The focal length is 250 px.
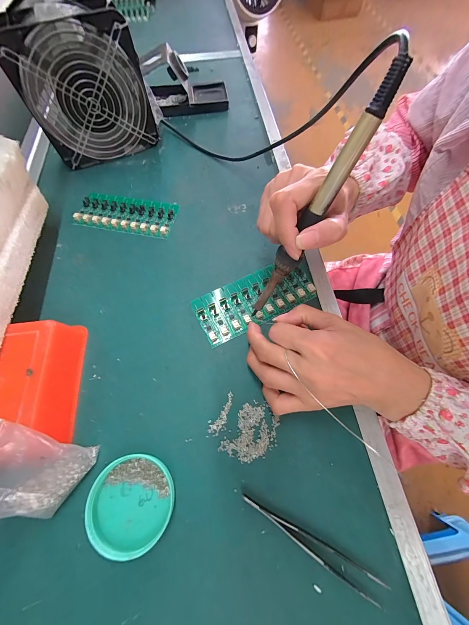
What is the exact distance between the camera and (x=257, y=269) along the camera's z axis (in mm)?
303

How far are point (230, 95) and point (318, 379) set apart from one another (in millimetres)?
532

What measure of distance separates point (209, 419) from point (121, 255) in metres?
0.23

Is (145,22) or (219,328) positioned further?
(145,22)

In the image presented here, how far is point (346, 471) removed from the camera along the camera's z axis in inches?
8.44

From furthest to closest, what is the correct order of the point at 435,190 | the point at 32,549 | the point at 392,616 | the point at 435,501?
the point at 435,501
the point at 435,190
the point at 32,549
the point at 392,616

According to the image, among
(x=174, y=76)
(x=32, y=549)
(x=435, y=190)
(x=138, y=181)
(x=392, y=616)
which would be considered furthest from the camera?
(x=174, y=76)

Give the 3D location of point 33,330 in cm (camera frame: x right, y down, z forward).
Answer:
(-18.8, 1.7, 23.0)

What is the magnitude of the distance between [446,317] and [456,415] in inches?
3.35

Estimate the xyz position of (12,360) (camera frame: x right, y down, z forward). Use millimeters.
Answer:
(-198, 43, 219)

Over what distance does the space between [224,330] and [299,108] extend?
85.33 inches

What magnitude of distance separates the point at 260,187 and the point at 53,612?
480 mm

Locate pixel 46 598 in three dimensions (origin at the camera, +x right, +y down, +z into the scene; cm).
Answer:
(-14.2, 21.7, 18.7)

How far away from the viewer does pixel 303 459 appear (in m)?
0.22

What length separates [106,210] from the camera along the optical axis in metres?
0.35

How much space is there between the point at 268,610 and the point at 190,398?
0.528 feet

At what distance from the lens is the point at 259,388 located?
0.24 metres

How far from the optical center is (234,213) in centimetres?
34.4

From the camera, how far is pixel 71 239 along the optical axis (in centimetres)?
32.8

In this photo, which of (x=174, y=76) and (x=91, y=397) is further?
(x=174, y=76)

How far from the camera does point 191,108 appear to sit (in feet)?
1.43

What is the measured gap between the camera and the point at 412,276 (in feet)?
0.87

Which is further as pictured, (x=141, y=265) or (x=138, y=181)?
(x=138, y=181)
